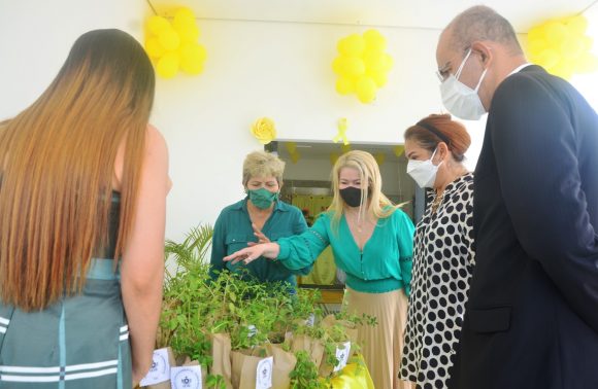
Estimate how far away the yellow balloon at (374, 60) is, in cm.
383.2
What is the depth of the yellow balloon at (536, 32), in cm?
403.5
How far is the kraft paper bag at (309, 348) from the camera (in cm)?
132.5
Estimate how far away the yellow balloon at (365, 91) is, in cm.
387.1
